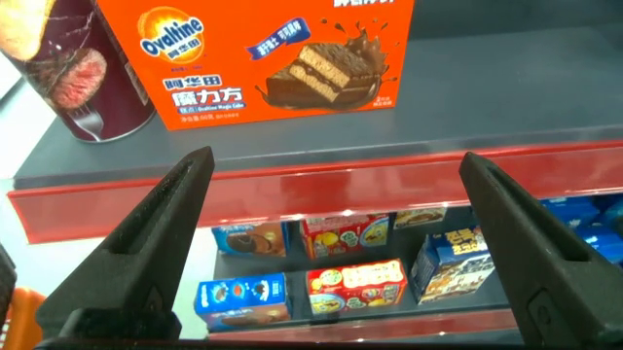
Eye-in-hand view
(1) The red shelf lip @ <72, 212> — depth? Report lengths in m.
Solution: about 0.214 meters
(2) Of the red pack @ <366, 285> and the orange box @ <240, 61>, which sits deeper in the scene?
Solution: the red pack
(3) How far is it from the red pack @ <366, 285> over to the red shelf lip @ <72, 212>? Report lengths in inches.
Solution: about 14.6 inches
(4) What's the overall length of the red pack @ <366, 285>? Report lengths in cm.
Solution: about 14.3 centimeters
